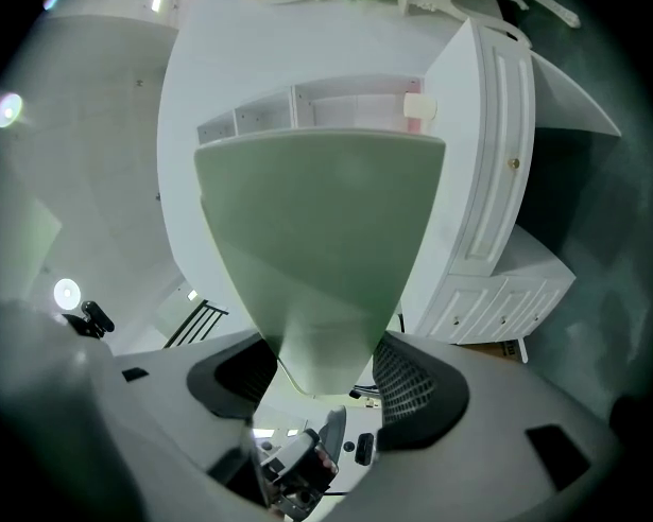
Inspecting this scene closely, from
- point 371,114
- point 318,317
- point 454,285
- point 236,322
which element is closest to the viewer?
point 318,317

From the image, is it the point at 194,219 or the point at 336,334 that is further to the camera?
the point at 194,219

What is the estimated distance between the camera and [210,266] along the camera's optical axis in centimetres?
167.6

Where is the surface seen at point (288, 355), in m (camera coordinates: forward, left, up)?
(0.085, 0.022, -0.055)

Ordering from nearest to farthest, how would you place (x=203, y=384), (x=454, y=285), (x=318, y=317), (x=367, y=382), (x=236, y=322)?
(x=203, y=384), (x=318, y=317), (x=454, y=285), (x=367, y=382), (x=236, y=322)

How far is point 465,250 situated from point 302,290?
0.433 m

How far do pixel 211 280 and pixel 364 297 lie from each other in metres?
2.373

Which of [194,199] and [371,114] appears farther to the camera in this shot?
[194,199]

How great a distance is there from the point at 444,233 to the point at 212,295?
2.748m

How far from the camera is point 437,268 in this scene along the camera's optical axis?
386 mm

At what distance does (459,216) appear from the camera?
0.940 feet

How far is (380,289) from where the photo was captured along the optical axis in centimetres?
5.3

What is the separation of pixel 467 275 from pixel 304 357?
47.6cm

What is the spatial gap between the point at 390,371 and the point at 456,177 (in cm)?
42.5

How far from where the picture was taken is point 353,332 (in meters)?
0.069

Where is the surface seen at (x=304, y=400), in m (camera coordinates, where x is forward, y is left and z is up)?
(1.260, 0.212, -1.328)

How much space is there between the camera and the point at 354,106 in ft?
1.951

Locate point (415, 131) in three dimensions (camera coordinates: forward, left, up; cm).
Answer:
(50.2, -37.1, 53.7)

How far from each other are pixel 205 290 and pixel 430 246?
277.3 cm

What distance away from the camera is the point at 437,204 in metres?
0.398

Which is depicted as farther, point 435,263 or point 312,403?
point 312,403

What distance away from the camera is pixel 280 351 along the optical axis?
8.2 centimetres

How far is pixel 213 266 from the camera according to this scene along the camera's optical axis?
1.655m
